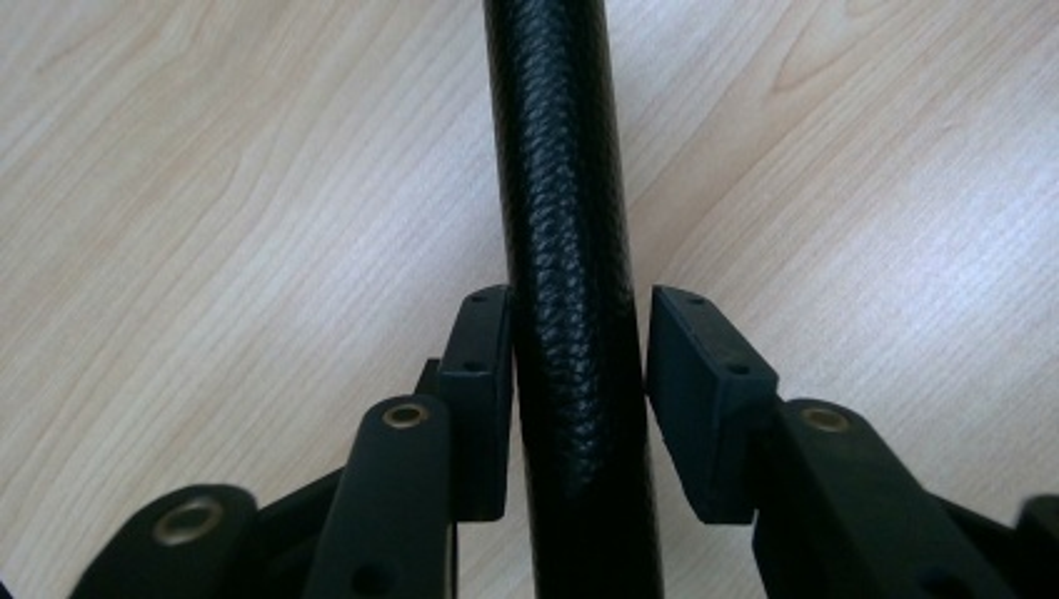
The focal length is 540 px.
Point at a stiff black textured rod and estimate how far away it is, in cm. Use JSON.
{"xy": [550, 56], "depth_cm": 9.2}
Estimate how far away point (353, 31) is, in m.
0.194
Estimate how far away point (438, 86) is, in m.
0.188
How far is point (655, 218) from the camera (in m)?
0.173
